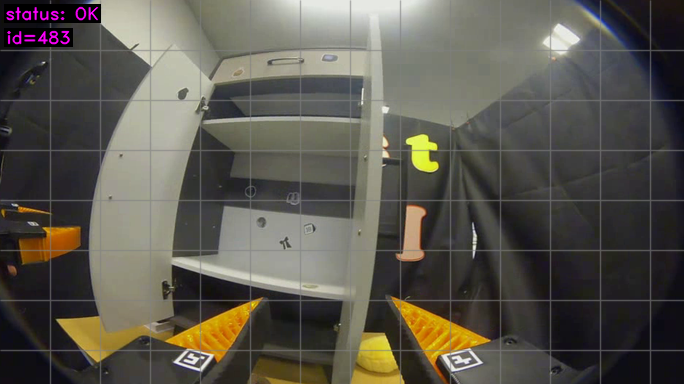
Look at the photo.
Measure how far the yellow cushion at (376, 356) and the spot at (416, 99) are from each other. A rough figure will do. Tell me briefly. Just about 1517 millimetres.
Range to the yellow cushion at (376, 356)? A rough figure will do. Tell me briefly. Approximately 498 millimetres.
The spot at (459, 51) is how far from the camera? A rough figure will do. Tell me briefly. Around 1071 millimetres.
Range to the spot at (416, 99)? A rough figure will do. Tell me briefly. 1343 millimetres or so.
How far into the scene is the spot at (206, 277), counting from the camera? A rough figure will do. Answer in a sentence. That's 643 millimetres.
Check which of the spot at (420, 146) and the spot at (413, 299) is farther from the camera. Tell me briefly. The spot at (420, 146), by depth.
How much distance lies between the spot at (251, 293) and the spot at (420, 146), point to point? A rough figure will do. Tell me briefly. roughly 1201 millimetres
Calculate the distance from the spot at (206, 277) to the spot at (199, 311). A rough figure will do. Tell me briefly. About 159 millimetres apart.
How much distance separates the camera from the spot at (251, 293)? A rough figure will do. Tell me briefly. About 697 millimetres from the camera.
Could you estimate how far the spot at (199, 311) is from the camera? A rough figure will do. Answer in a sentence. It's 509 millimetres away.
